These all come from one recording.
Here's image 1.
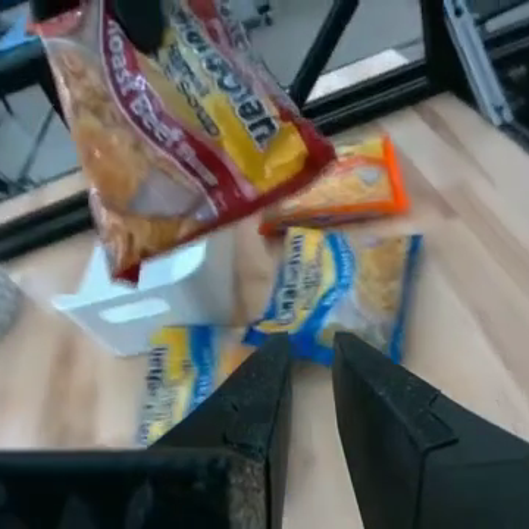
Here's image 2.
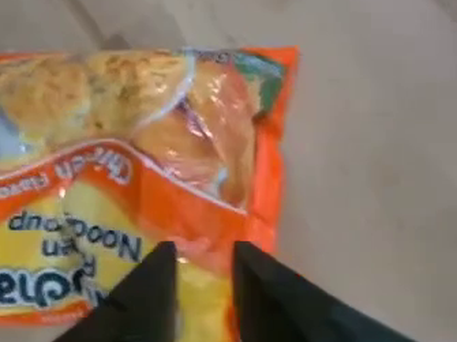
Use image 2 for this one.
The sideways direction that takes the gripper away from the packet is right.
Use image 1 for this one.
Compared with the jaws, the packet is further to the right in the image.
